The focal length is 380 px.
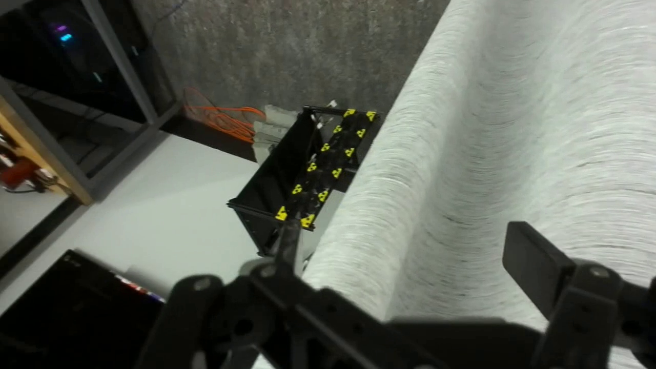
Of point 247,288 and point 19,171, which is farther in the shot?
point 19,171

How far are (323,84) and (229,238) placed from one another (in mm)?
917

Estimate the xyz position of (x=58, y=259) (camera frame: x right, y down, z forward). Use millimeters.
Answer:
(-1408, 385, 1952)

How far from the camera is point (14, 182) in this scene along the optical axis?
191.8cm

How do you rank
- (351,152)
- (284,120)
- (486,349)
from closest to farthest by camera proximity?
(486,349), (351,152), (284,120)

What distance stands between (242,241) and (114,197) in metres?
0.853

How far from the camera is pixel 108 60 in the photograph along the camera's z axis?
1.964 metres

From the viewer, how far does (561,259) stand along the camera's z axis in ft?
0.416

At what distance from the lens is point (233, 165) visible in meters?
2.229

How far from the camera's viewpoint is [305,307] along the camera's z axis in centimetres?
9.2

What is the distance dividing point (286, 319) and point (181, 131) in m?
2.528

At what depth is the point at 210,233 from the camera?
6.479 feet

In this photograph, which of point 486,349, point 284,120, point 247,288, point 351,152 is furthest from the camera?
point 284,120

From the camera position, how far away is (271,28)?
62.01 inches

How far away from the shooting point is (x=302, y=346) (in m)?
0.097

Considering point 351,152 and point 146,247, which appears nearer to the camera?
point 351,152

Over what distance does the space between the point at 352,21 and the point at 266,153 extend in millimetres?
881

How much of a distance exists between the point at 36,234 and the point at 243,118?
1.263 meters

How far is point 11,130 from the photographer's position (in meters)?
1.622

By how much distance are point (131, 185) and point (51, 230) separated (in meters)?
0.458

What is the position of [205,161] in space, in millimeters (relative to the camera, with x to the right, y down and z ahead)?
(-747, -146, 2262)

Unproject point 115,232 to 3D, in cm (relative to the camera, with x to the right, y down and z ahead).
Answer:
(-115.9, 25.4, 203.0)
